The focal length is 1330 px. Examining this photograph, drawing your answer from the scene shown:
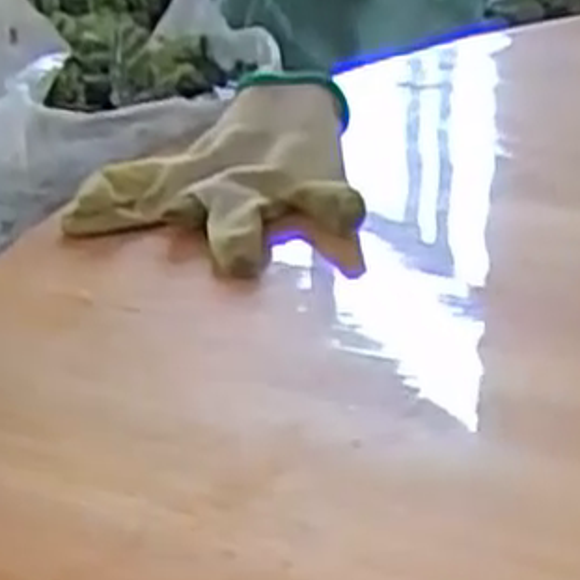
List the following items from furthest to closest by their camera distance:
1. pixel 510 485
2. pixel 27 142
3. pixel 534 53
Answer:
pixel 534 53
pixel 27 142
pixel 510 485

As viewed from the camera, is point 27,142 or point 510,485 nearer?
point 510,485

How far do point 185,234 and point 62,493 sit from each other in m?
0.206

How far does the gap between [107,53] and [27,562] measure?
498 millimetres

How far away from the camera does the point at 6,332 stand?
1.936ft

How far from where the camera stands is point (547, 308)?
0.591 metres

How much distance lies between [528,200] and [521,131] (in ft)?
0.290

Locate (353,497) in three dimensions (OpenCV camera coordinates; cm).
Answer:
(2.3, 7.5, 47.8)

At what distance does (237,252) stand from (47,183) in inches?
8.27

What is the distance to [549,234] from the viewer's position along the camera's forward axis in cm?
65.5

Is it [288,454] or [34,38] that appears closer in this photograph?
[288,454]

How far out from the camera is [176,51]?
0.908 meters

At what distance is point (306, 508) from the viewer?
471mm

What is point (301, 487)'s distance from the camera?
0.482 meters

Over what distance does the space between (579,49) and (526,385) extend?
1.326 feet

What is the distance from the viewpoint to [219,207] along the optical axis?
2.152 feet

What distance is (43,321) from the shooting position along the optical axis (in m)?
0.598

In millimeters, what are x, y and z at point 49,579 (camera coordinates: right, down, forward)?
(-81, 98, 443)

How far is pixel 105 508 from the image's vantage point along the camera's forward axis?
47.9 cm

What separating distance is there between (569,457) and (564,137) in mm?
305

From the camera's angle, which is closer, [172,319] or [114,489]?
[114,489]

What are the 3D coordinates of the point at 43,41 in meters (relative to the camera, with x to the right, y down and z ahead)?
(-0.168, -0.169, 0.921)

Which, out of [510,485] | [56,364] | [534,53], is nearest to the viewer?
[510,485]
